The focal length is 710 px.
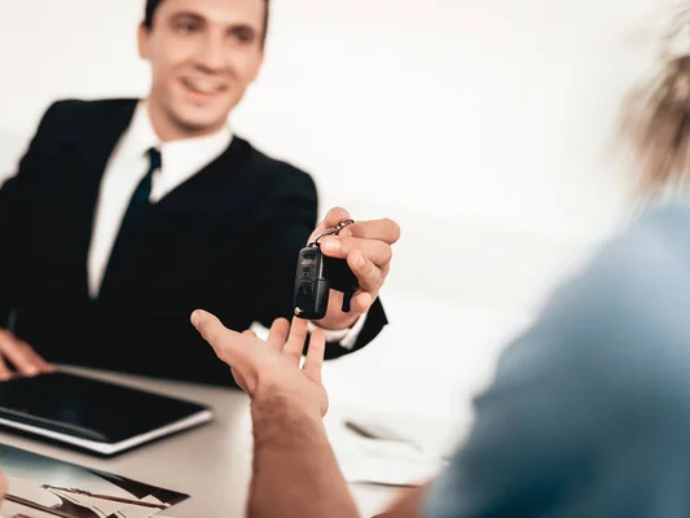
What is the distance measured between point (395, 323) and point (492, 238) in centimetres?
22

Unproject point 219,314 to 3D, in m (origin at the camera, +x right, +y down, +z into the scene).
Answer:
(-0.20, 0.09, 1.11)

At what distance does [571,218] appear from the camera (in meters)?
1.16

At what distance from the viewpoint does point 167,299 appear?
115 centimetres

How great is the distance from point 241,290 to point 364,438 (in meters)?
0.31

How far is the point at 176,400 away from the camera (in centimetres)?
99

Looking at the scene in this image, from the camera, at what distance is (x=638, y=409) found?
0.34 metres

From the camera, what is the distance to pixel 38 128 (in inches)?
47.6

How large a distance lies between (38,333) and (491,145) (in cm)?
82

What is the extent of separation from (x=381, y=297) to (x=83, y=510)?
49cm

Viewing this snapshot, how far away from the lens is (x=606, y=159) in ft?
3.74

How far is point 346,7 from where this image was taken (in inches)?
45.0

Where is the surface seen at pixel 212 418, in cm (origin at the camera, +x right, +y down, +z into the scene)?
(-18, 22, 98)

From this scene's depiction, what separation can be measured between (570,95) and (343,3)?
1.29 feet

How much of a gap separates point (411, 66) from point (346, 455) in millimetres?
609

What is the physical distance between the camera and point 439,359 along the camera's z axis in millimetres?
1173

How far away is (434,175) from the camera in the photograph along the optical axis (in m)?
1.15

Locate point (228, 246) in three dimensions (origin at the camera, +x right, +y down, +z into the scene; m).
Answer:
(-0.19, -0.02, 1.15)
